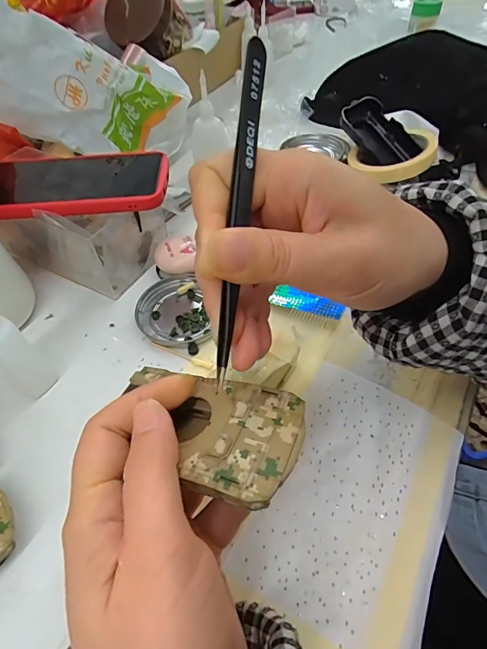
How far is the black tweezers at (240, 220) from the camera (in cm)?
14.7
